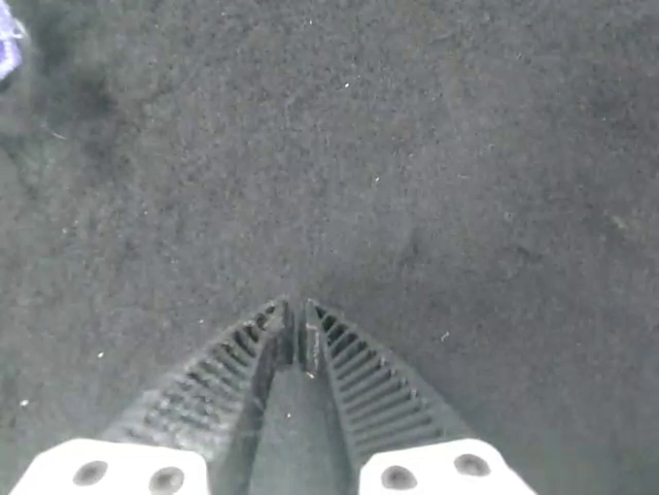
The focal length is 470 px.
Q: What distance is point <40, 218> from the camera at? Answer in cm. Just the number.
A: 16.3
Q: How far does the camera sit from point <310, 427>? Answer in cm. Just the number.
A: 15.9
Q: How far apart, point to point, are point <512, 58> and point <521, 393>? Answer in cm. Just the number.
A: 11.4
